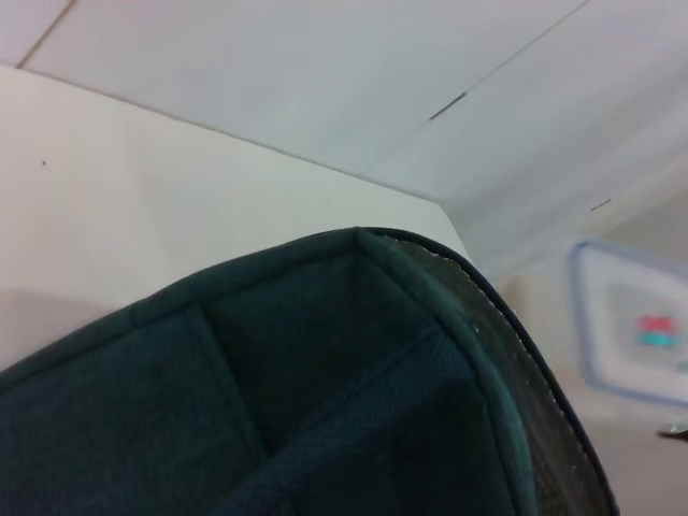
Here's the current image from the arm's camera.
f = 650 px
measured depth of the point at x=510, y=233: 1231 millimeters
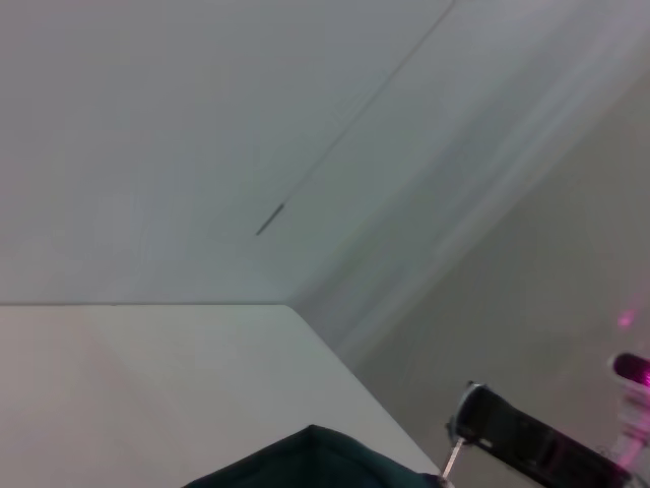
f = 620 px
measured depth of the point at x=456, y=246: 1468 millimeters
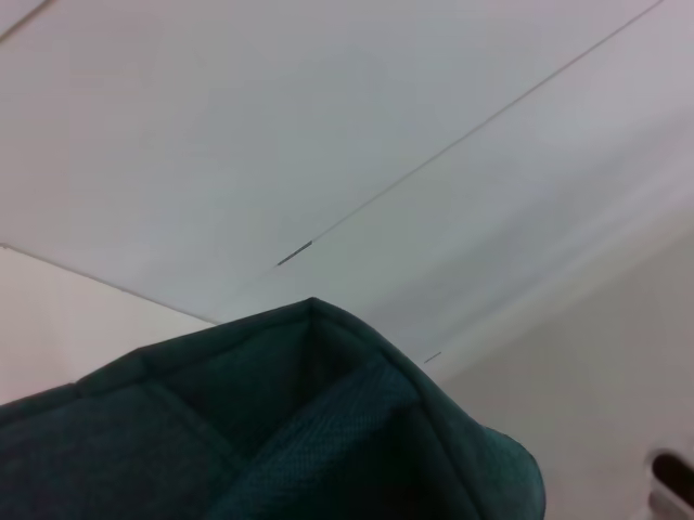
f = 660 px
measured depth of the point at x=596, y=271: 1462 millimeters
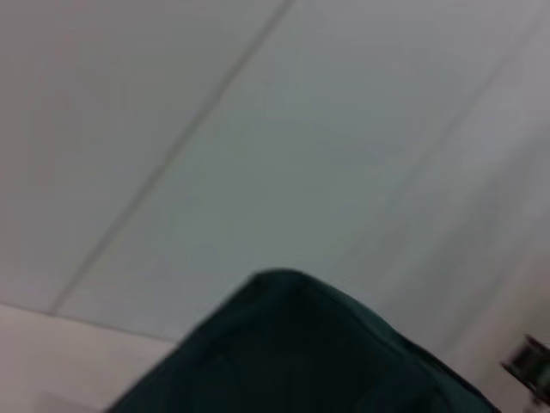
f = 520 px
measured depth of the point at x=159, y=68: 417 millimeters
